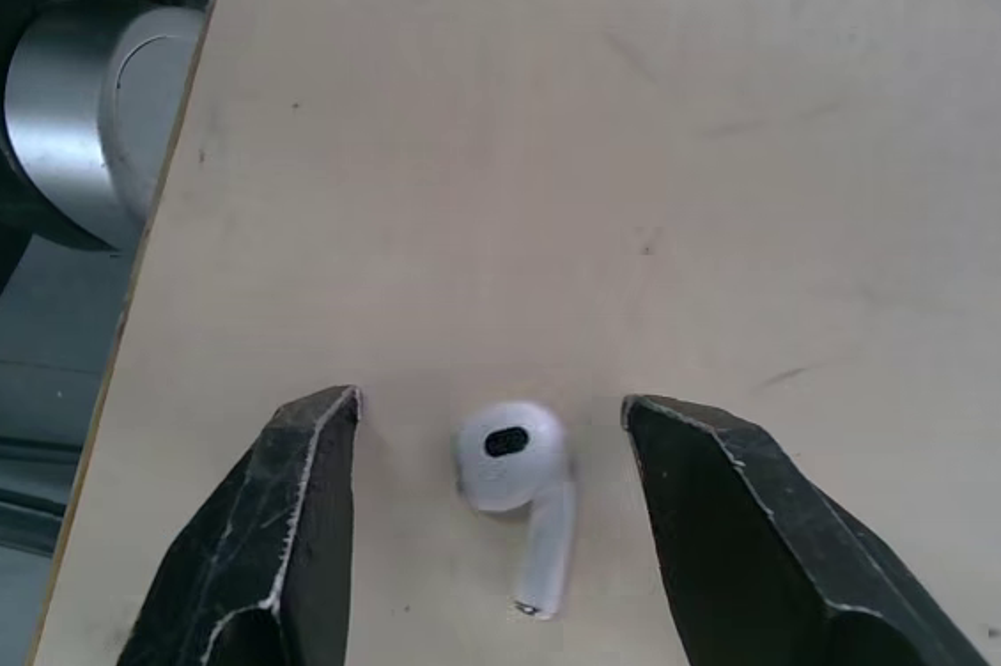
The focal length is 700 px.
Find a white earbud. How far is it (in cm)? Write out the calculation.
Position in the image: (514, 464)
Opposite edges: (500, 404), (544, 619)
Size in pixels = sqrt((544 - 500)^2 + (619 - 404)^2) = 219 px
Actual size ≈ 3.1 cm
Distance from the camera = focal length * actual size / size in pixels = 700 * 3.1 / 219 = 9.9 cm
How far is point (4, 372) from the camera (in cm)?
84.2
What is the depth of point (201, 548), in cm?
6.5
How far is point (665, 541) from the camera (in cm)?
9.7
